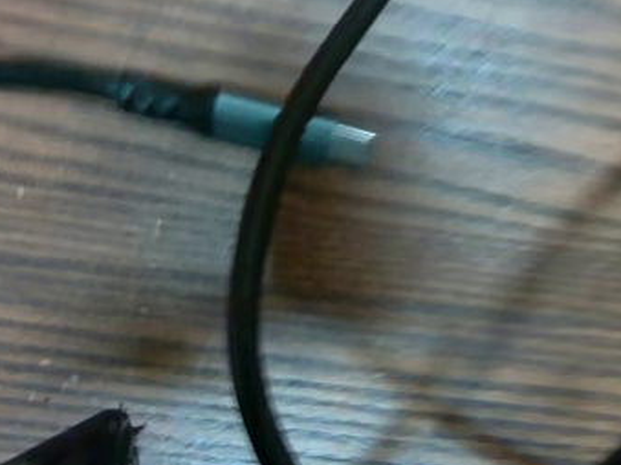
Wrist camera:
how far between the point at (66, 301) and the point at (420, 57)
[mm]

81

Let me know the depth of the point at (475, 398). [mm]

120

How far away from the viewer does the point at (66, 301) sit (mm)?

122

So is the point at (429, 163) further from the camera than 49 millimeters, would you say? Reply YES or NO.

YES.

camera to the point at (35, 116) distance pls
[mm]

117

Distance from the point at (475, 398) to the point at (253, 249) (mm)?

55

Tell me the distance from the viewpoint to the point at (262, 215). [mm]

117

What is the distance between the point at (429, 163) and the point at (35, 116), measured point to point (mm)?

72

